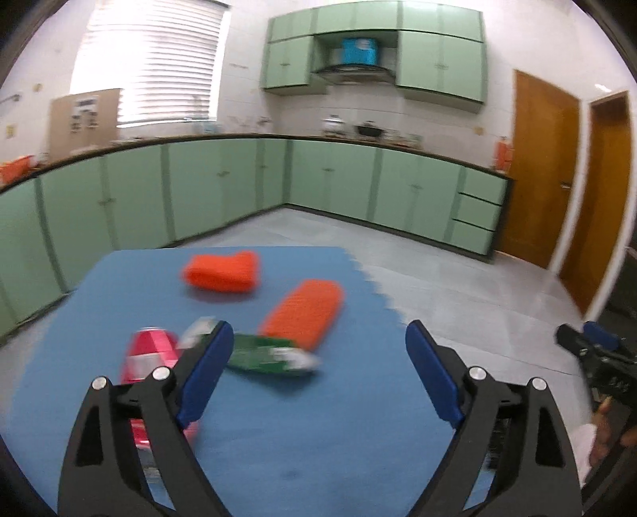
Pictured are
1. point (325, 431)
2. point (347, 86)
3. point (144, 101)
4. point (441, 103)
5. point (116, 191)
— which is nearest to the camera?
point (325, 431)

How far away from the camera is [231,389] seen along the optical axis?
8.01 inches

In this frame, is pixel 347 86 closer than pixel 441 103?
No

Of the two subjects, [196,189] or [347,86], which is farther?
[347,86]

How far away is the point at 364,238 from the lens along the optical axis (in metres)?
2.017

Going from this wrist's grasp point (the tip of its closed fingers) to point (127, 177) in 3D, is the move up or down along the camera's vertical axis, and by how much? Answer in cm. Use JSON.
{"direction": "up", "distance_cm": 52.4}

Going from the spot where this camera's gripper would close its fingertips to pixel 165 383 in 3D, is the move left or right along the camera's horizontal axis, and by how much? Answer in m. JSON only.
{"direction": "left", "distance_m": 0.052}

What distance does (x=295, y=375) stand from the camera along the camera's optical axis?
229mm

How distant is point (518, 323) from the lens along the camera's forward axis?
1.080m

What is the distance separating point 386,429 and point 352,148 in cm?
218.4

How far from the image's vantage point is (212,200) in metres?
1.688

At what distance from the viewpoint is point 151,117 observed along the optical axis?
1.363 meters

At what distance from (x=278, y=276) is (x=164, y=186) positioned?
1.392m

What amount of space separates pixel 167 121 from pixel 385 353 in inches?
89.53

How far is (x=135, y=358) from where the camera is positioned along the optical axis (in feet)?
0.563

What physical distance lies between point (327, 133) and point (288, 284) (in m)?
2.342

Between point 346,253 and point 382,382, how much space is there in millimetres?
293

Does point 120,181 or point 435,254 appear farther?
point 435,254

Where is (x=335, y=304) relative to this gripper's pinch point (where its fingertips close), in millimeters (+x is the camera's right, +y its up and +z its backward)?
(19, -20, -179)

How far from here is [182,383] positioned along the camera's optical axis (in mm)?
66

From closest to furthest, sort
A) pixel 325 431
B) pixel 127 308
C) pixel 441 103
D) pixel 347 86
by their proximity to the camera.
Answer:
pixel 325 431
pixel 127 308
pixel 441 103
pixel 347 86

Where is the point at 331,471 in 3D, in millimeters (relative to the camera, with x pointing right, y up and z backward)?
(9, -168, -141)

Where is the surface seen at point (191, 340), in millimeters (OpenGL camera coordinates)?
(-131, -80, -213)

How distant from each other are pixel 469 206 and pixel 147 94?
280.4 cm

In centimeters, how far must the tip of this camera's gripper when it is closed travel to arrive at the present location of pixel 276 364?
10.5

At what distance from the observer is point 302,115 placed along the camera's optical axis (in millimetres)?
2643

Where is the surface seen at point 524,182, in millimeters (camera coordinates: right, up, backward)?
(2090, 808, -1769)
